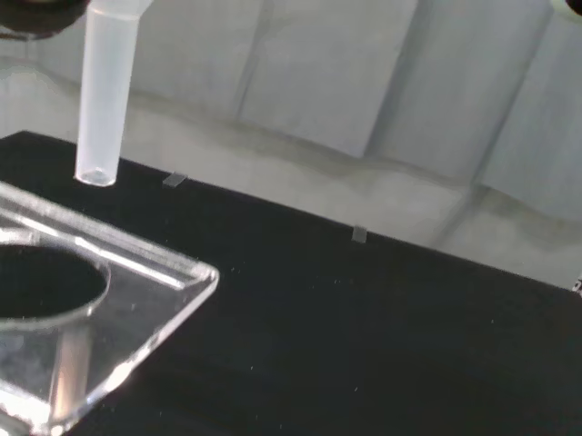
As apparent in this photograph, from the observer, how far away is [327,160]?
40.86 inches

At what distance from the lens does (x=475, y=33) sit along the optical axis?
35.48 inches

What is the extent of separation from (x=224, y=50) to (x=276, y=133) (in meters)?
0.178

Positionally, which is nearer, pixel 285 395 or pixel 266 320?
pixel 285 395

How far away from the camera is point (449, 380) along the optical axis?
0.469 m

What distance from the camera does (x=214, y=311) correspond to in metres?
0.474

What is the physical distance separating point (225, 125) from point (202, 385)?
2.310 ft

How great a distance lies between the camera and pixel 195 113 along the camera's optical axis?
1.028m

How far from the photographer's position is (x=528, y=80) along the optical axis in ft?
3.057

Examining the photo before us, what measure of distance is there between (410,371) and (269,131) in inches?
25.38

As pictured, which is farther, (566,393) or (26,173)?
(26,173)

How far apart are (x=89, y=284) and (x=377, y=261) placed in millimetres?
318

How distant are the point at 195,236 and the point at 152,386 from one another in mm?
225

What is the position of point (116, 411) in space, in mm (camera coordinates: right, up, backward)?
(-111, -122, -353)

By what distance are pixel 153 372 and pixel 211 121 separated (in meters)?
0.705

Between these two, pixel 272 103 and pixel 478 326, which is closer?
pixel 478 326

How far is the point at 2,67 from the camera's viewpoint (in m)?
1.046

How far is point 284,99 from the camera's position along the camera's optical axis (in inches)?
37.43

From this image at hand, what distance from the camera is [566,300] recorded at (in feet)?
2.190

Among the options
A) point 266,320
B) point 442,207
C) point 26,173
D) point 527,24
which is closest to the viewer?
point 266,320

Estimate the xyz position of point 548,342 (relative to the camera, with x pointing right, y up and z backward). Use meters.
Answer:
(0.258, -0.126, -0.567)

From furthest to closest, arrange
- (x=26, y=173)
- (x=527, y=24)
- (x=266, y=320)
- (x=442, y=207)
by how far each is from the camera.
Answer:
1. (x=442, y=207)
2. (x=527, y=24)
3. (x=26, y=173)
4. (x=266, y=320)

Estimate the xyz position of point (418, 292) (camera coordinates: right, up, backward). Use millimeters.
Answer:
(134, -79, -595)
